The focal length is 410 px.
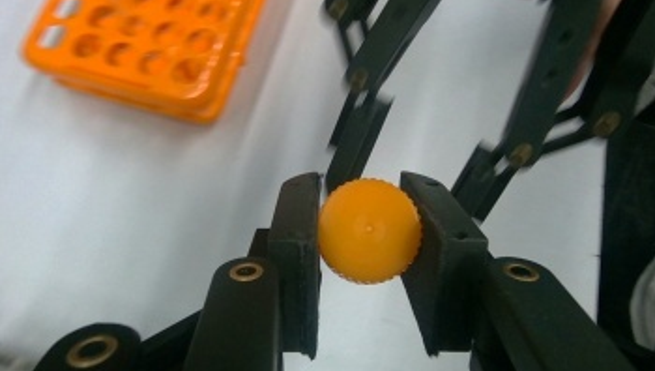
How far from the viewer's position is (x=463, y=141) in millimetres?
293

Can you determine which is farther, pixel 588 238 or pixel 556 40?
pixel 588 238

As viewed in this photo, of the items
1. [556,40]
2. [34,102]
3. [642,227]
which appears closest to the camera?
[556,40]

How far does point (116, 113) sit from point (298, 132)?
0.430 feet

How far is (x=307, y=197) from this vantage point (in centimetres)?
9.4

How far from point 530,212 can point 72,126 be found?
0.327m

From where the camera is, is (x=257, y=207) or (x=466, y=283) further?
(x=257, y=207)

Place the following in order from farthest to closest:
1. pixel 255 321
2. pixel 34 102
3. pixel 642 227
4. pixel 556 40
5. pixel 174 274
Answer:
pixel 642 227 → pixel 34 102 → pixel 174 274 → pixel 556 40 → pixel 255 321

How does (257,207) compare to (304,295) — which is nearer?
(304,295)

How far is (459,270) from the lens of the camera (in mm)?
76

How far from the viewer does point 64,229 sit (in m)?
0.263

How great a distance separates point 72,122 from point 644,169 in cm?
51.0

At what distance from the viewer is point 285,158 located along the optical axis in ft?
0.929

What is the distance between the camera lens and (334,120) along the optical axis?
29.2cm

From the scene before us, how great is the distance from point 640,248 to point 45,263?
0.495 metres

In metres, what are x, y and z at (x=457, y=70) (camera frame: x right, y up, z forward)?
(0.099, 0.088, 0.309)

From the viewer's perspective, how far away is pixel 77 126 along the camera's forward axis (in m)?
0.282

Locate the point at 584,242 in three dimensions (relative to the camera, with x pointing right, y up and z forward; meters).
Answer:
(0.175, -0.039, 0.278)

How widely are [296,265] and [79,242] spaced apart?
243 mm

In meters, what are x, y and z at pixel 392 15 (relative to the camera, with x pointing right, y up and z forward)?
(0.019, 0.051, 0.121)

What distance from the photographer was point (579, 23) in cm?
10.7

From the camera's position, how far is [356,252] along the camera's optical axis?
81 millimetres

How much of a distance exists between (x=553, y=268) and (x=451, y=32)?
188 mm
